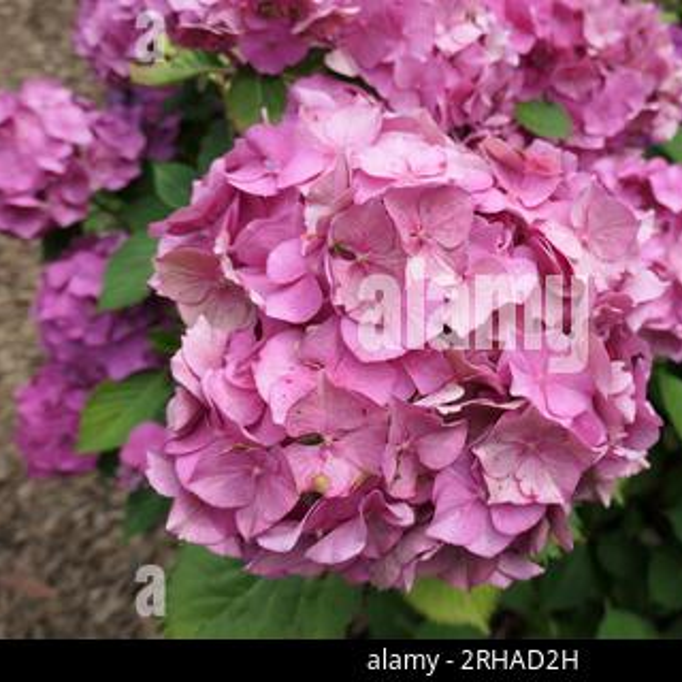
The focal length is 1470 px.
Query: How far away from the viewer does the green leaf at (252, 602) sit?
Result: approx. 24.7 in
